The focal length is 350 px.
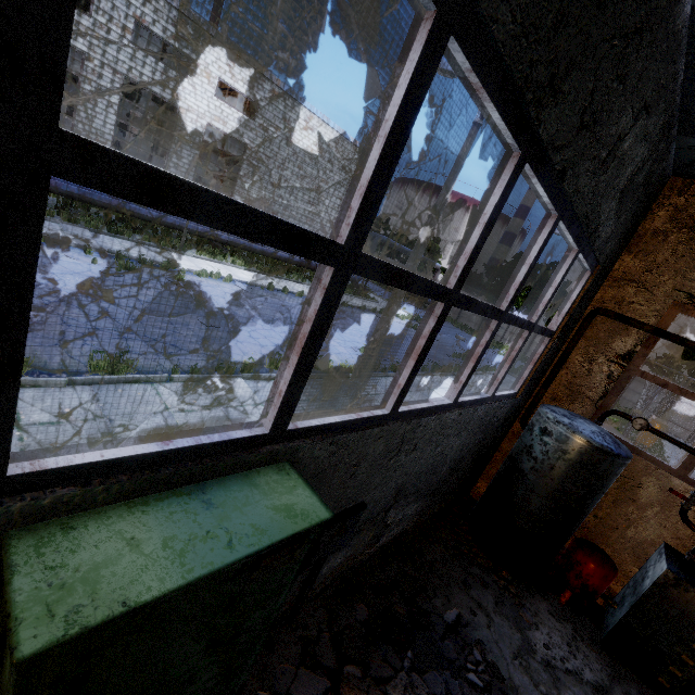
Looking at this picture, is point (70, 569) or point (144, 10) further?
point (144, 10)

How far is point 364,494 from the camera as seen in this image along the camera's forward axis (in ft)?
11.6

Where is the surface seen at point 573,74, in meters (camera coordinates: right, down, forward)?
(1.54, -1.85, 2.36)

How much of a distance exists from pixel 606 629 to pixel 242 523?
6715mm

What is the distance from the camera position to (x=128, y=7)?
55.6 ft

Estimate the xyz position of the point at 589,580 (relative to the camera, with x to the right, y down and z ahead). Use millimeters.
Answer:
(3811, 3674, 5480)

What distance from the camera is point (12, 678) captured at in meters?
1.12

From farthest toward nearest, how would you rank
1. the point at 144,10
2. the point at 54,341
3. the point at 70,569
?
the point at 144,10, the point at 54,341, the point at 70,569

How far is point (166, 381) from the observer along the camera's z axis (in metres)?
7.14

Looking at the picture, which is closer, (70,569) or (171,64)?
(70,569)

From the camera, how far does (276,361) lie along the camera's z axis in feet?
31.6

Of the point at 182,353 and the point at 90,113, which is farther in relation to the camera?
the point at 90,113

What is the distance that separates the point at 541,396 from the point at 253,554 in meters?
6.10

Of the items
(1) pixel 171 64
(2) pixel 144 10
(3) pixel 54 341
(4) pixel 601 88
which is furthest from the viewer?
(1) pixel 171 64

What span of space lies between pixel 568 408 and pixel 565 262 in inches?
129

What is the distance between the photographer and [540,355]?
5918 millimetres

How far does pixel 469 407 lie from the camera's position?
454 centimetres

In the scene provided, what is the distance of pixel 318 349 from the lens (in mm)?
2051

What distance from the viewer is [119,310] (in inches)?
364

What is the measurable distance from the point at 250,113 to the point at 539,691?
31.1 metres

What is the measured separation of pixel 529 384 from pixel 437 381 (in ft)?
29.5

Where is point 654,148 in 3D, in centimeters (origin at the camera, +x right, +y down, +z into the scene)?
(386, -250, 437)

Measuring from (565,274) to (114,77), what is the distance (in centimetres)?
2366
